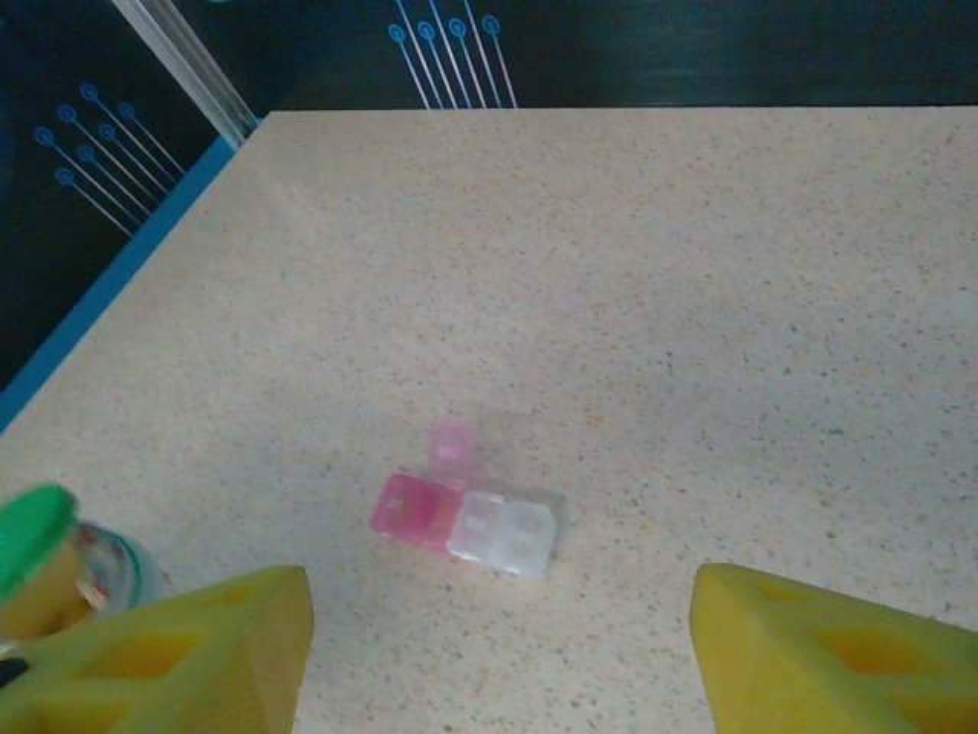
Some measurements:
Would you disagree or agree that, from the camera's view, the green cap at (38, 519) is not on the gripper's left? -> Disagree
Which side of the green cap at (38, 519) is its far side from the gripper, left or right, as the camera sees it? -> Left
